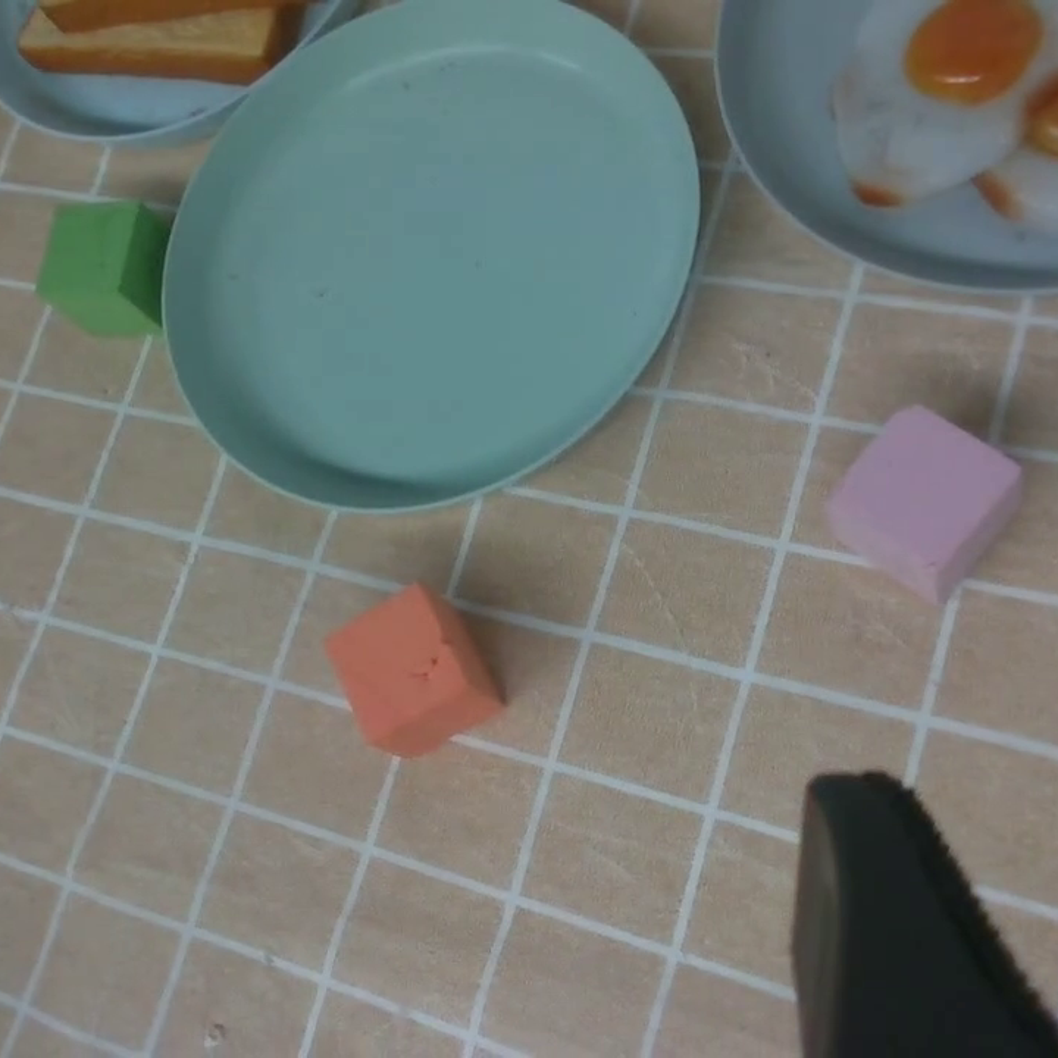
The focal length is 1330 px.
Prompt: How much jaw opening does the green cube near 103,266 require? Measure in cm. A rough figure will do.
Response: The green cube near 103,266 is approximately 4 centimetres in width.

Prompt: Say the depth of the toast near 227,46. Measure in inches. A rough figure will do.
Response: The depth of the toast near 227,46 is 19 inches.

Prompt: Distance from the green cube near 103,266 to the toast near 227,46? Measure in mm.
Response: The actual distance between the toast near 227,46 and the green cube near 103,266 is close to 97 millimetres.

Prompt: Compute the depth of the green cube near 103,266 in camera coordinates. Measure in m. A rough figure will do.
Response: The camera sees the green cube near 103,266 at a depth of 0.46 metres.

